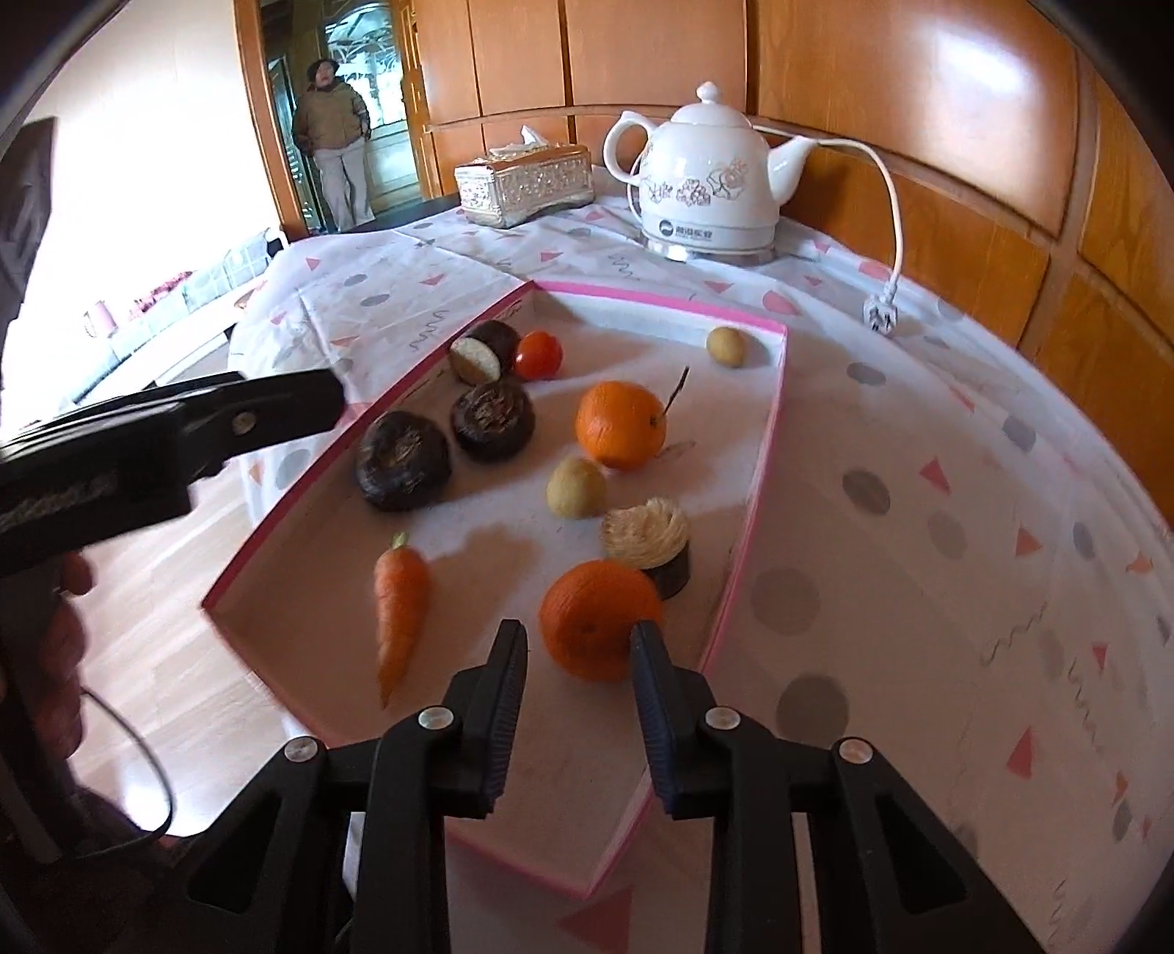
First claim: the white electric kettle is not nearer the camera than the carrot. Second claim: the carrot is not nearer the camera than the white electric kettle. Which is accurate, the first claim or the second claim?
the first claim

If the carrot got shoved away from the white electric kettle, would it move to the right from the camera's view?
no

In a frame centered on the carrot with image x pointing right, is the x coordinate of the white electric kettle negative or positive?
positive

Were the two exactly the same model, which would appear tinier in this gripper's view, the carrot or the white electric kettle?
the white electric kettle

